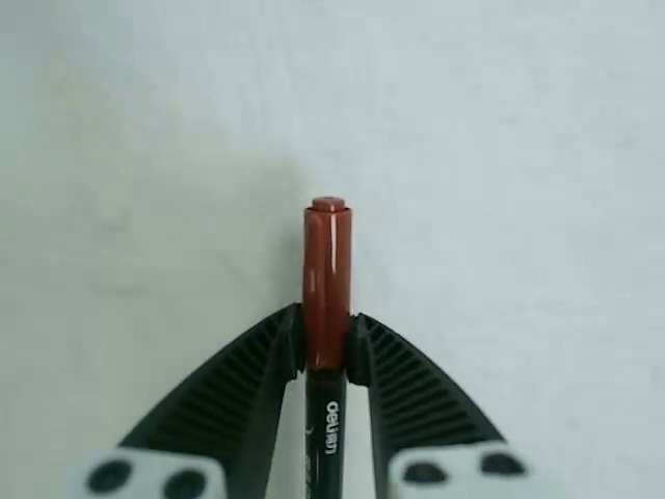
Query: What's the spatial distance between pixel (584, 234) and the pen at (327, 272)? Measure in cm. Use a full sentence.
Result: The estimated distance from the pen at (327, 272) to pixel (584, 234) is 8.7 centimeters.
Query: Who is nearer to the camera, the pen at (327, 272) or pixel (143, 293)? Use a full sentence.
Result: In this photo, of the pen at (327, 272) and pixel (143, 293), the one closer to the camera is the pen at (327, 272).
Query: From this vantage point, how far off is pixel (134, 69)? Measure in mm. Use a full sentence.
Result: The distance between the lens and pixel (134, 69) is 138 millimeters.
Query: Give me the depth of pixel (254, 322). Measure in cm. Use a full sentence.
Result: Pixel (254, 322) is at a depth of 16.1 centimeters.
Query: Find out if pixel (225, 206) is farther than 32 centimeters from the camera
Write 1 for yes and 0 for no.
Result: 0
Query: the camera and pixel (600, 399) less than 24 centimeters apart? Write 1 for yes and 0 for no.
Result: 1
